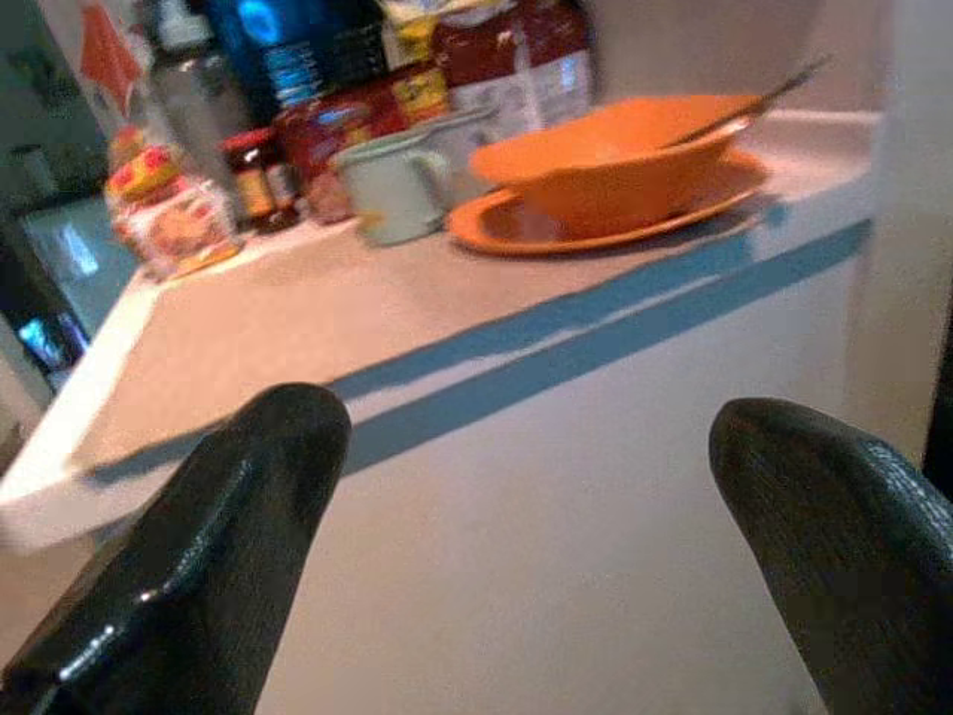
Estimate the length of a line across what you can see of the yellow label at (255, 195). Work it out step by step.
True size ≈ 4.9 cm
Edge pixels: (247, 170), (262, 215)
Size in the image = sqrt((262 - 247)^2 + (215 - 170)^2) = 47 px
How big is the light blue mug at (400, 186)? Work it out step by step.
True size ≈ 8.7 cm
Edge pixels: (352, 203), (449, 170)
Size in the image = sqrt((449 - 352)^2 + (203 - 170)^2) = 102 px
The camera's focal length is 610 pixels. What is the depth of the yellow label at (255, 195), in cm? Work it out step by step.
Distance = focal length * true size / size in the image = 610 * 4.9 / 47 = 63.6 cm
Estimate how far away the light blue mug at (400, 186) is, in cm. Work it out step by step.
Distance = focal length * true size / size in the image = 610 * 8.7 / 102 = 52.0 cm
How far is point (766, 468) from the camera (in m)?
0.087
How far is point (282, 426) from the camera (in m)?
0.080
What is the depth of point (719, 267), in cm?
38.1
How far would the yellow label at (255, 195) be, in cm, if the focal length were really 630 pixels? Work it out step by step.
Distance = focal length * true size / size in the image = 630 * 4.9 / 47 = 65.7 cm
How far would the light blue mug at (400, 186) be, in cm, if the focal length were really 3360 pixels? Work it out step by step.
Distance = focal length * true size / size in the image = 3360 * 8.7 / 102 = 286.6 cm
